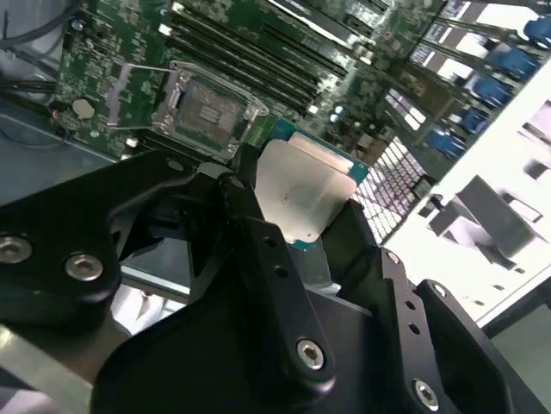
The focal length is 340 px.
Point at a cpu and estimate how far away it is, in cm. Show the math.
Position in the image: (306, 189)
Edge pixels: (261, 154), (337, 212)
Size in pixels = √((337 - 261)² + (212 - 154)²) = 96 px
Actual size ≈ 4.2 cm
Distance = focal length · actual size / size in pixels = 340 · 4.2 / 96 = 14.9 cm
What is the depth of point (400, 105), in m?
0.293
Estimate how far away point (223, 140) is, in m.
0.358
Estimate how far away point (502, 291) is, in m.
0.524
